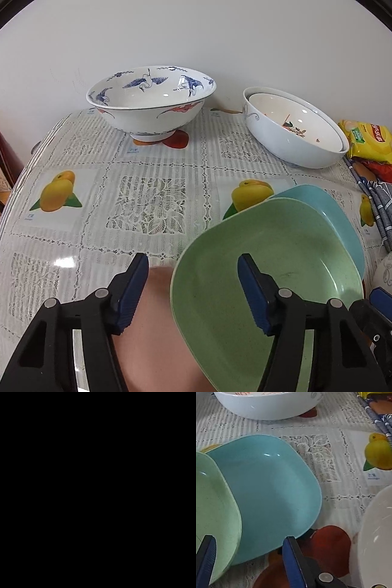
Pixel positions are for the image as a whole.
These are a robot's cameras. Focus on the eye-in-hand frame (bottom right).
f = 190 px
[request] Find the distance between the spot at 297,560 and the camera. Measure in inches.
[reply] 3.6 inches
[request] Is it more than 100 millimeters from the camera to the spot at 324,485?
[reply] yes
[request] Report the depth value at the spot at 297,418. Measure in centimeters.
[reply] 29.4 centimeters
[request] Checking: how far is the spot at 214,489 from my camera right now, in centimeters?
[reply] 15.6 centimeters
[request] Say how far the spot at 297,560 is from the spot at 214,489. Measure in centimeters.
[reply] 10.2 centimeters
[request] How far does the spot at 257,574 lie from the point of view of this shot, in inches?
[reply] 6.5 inches
